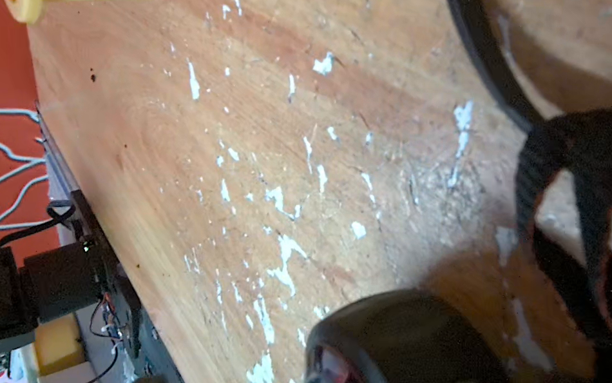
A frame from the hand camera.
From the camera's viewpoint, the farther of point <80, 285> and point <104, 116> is point <80, 285>.
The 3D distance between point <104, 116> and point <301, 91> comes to 271 mm.
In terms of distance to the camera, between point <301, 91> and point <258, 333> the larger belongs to point <258, 333>.
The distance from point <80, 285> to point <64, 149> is 173 mm.
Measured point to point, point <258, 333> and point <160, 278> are 146 mm apart.
